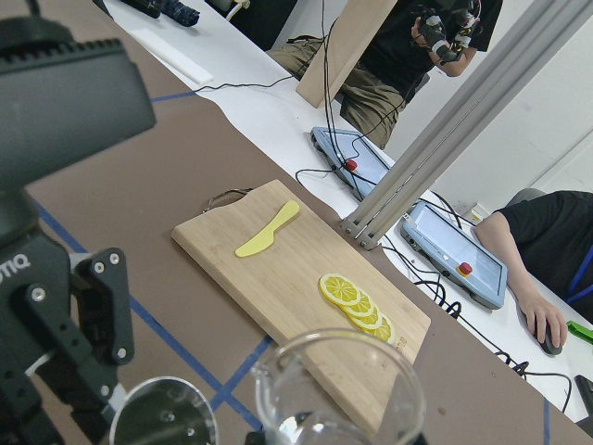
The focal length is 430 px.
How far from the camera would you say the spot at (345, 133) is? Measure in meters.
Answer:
Approximately 1.231m.
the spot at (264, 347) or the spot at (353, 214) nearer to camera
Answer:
Looks like the spot at (264, 347).
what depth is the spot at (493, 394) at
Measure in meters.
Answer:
I'd estimate 0.630m.
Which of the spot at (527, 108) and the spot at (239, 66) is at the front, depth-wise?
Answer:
That's the spot at (239, 66).
